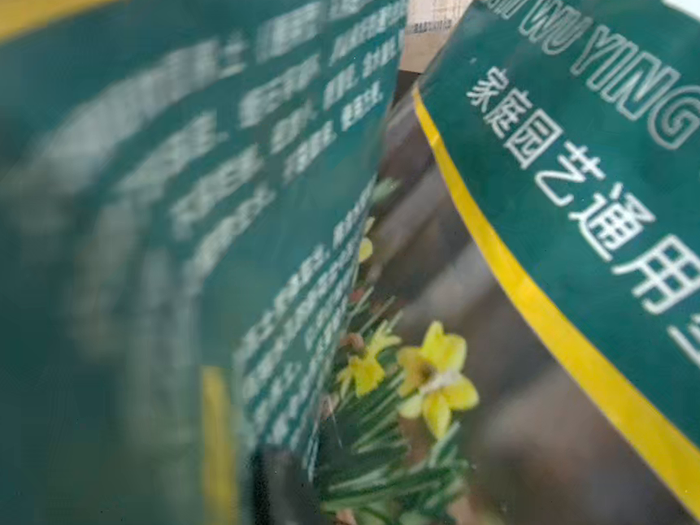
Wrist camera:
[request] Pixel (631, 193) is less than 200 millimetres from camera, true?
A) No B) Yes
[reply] B)
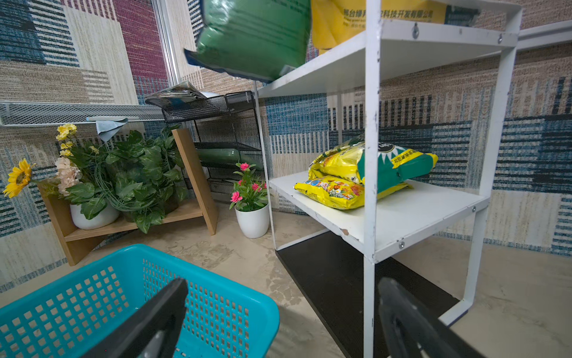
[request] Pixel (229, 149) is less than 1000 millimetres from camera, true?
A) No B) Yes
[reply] B)
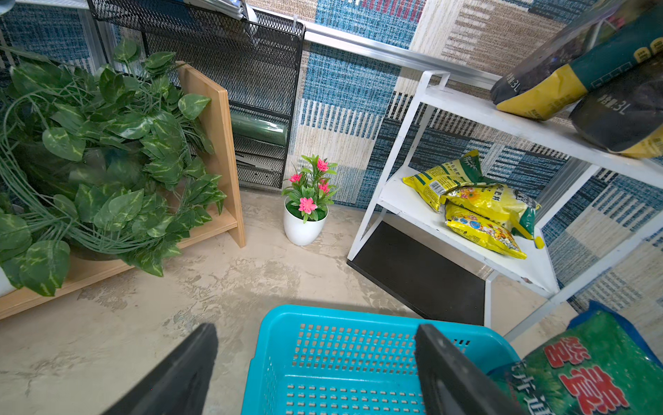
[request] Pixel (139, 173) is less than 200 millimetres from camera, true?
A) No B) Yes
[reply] A)
